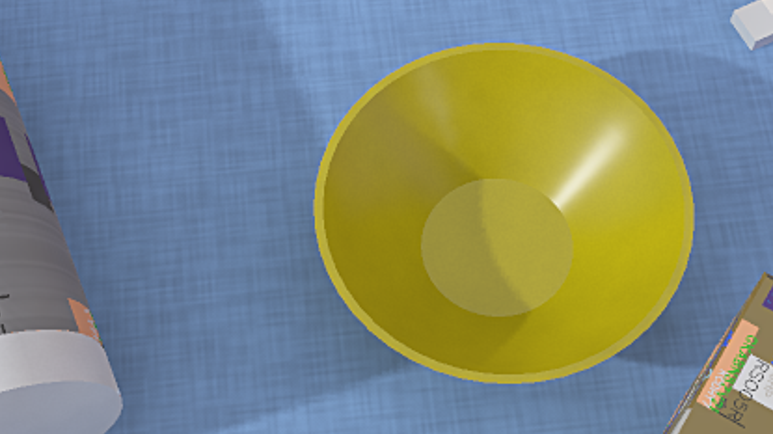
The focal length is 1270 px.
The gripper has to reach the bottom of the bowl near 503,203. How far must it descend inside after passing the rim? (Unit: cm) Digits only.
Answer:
3
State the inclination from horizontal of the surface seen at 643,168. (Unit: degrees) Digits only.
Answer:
47
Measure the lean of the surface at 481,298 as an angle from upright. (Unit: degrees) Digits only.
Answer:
90
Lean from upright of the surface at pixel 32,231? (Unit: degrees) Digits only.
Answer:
33
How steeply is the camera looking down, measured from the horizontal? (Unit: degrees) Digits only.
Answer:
64
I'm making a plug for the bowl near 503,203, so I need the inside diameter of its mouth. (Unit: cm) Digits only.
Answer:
10
